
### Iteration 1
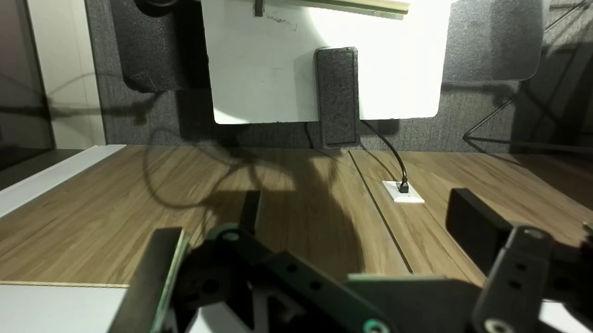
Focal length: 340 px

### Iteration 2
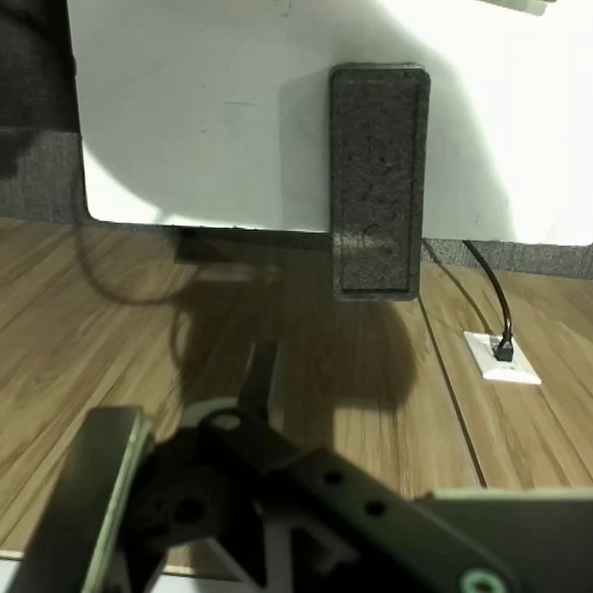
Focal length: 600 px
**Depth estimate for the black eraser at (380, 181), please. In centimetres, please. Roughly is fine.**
Roughly 33 cm from the viewpoint.

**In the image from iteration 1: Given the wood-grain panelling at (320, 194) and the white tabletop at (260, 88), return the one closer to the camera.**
The white tabletop is the nearer one.

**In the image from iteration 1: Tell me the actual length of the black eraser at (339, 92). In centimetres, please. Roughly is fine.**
Probably 13 cm.

